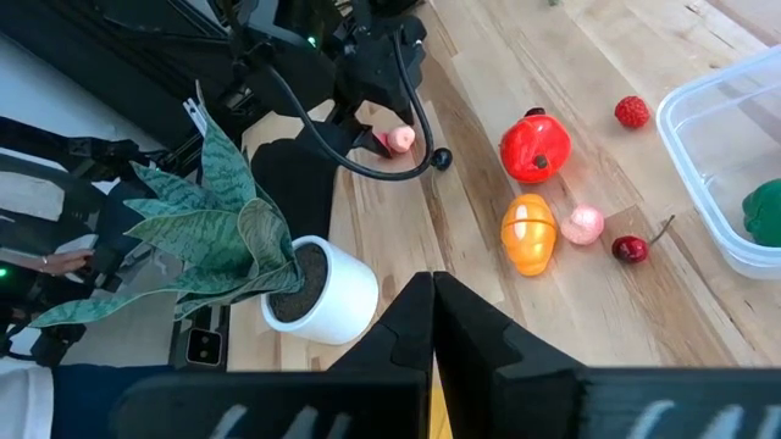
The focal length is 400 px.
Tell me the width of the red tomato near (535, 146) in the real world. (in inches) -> roughly 2.3 in
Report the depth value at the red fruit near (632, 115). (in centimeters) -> Roughly 33.4 cm from the viewpoint.
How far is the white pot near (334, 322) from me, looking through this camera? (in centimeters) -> I'd say 37.7 cm.
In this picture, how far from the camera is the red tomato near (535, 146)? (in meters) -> Roughly 0.340 m.
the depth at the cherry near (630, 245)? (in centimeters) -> Close to 28.9 cm.
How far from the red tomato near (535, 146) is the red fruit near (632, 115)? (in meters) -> Roughly 0.086 m in a straight line.
